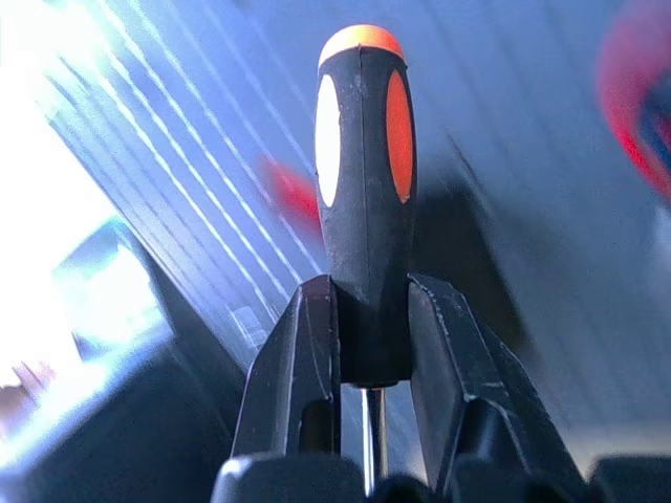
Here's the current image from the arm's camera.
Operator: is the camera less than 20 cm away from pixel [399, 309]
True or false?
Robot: true
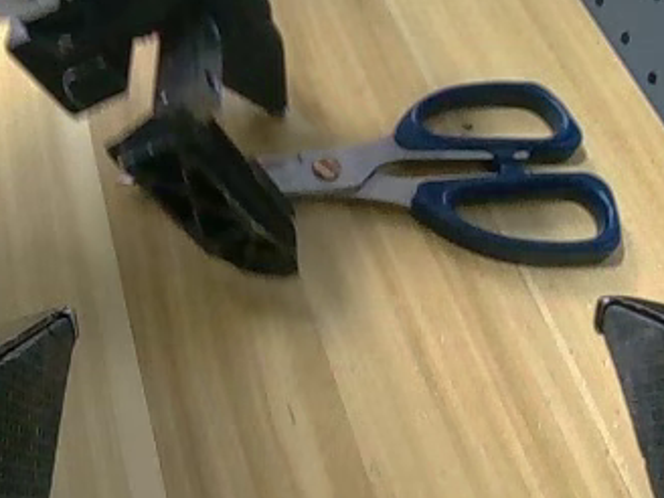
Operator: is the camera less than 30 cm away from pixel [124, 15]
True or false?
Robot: true
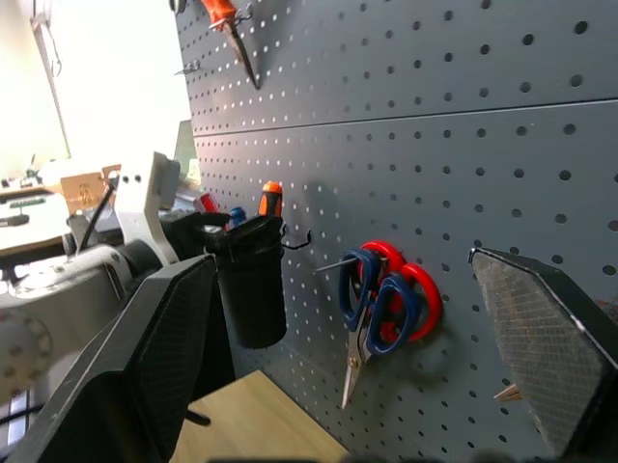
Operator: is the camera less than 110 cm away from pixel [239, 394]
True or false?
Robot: true
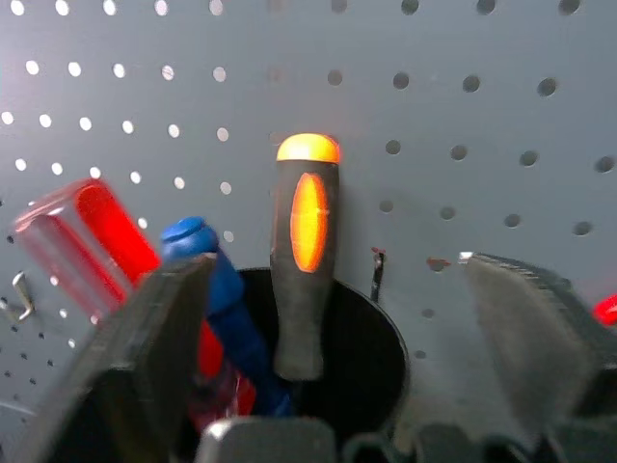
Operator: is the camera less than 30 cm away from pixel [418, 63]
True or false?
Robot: true
